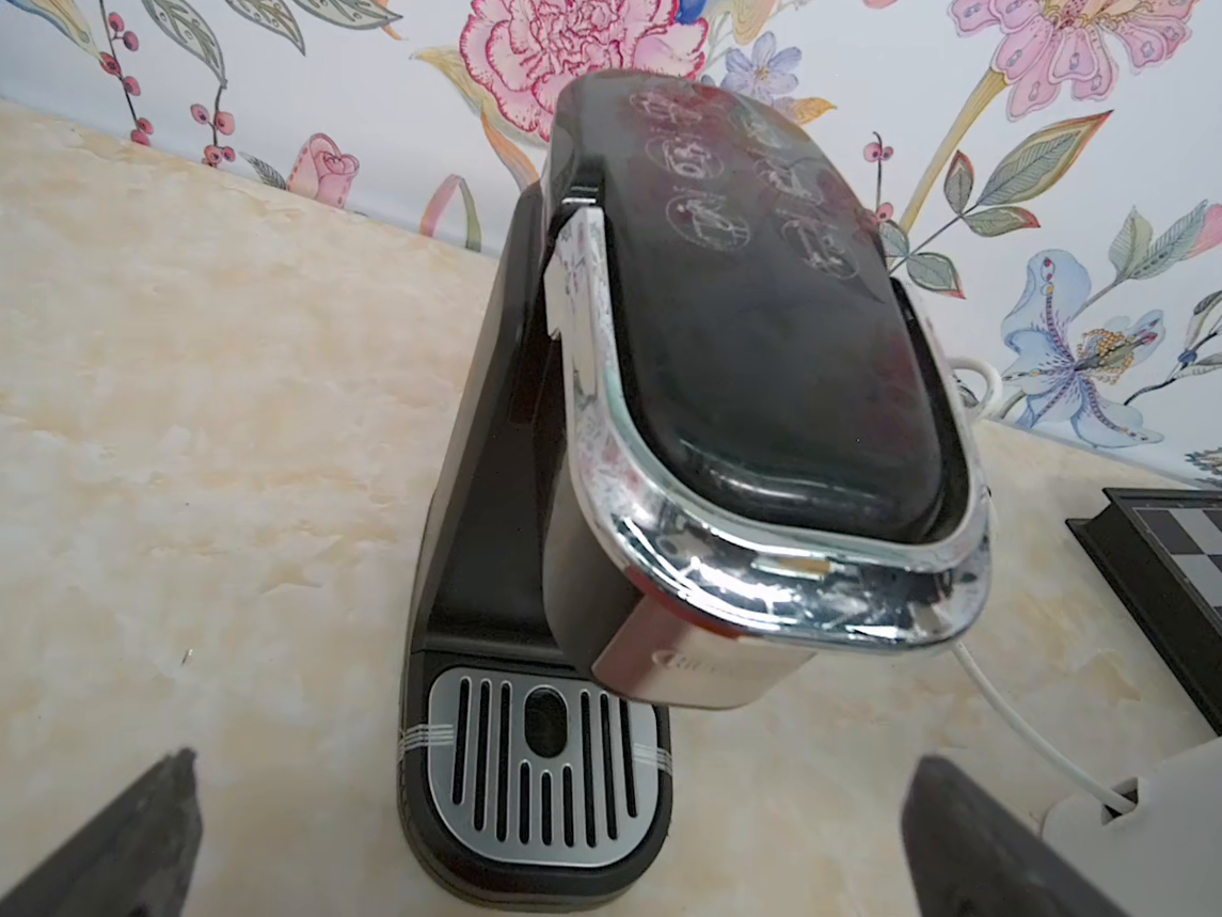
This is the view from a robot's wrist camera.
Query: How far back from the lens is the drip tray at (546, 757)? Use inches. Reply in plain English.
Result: The drip tray at (546, 757) appears at a camera distance of 11.8 inches.
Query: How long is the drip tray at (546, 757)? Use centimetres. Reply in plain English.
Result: The span of the drip tray at (546, 757) along its longest direction is 10.0 centimetres.
